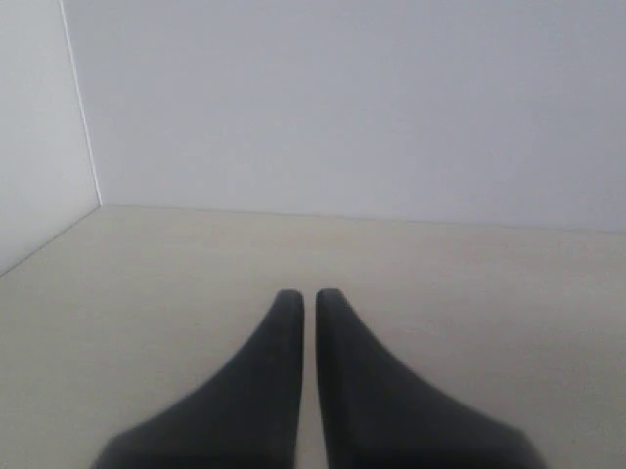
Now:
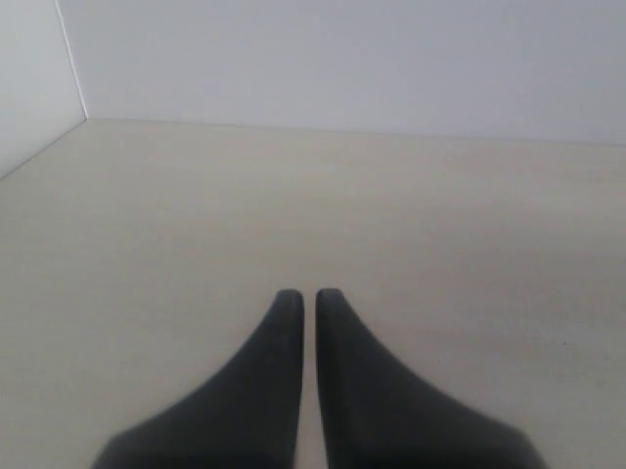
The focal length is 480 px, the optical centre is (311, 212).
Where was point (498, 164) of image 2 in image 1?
[496, 249]
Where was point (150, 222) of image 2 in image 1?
[156, 308]
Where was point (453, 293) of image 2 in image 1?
[457, 384]
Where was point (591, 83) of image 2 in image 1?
[580, 172]
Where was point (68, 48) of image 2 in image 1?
[87, 139]
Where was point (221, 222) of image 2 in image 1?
[226, 308]
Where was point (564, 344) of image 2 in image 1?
[570, 439]
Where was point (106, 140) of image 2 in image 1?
[116, 225]
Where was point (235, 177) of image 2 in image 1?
[240, 261]
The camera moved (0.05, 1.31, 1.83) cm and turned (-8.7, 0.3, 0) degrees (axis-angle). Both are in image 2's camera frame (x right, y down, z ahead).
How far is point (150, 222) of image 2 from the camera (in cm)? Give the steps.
Same point in image 1: (156, 308)
Lens distortion: small
Without the rotation = (156, 308) rotated by (8.7, -0.3, 0) degrees = (156, 234)
Parallax in y = 234 − 222 = 12 px
Pixels from centre = 234 − 212 = 22 px
Depth = (focal length × move down − pixels from centre × move ahead) / parallax = (480 × 1.31 − 22 × 1.83) / 12 = (628.8 − 40.26) / 12 = 588.54 / 12 = 49.0 cm
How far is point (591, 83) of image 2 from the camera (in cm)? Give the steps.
Same point in image 1: (580, 172)
Lens distortion: small
Without the rotation = (580, 172) rotated by (8.7, -0.3, 0) degrees = (583, 97)
Parallax in y = 97 − 83 = 14 px
Pixels from centre = 97 − 212 = -115 px
Depth = (focal length × move down − pixels from centre × move ahead) / parallax = (480 × 1.31 − (-115) × 1.83) / 14 = (628.8 − (-210.45)) / 14 = 839.25 / 14 = 59.9 cm
